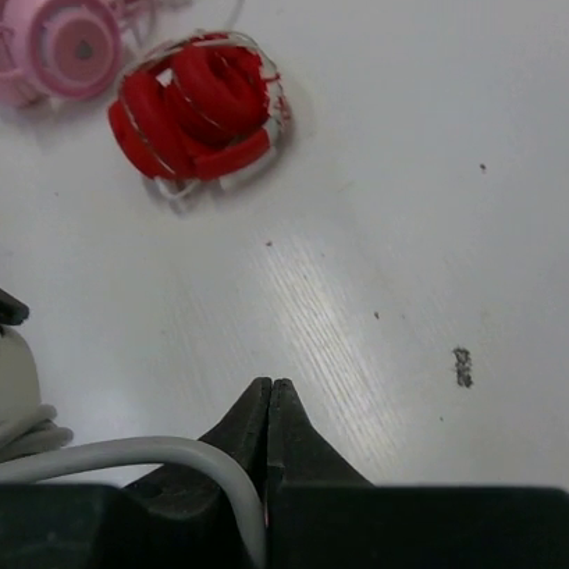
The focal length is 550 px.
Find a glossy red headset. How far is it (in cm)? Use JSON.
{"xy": [199, 114], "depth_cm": 42.9}
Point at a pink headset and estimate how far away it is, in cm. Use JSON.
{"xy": [25, 45], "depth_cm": 45.7}
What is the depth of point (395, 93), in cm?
47.0
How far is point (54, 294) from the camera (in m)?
0.47
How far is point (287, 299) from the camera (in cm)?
42.4
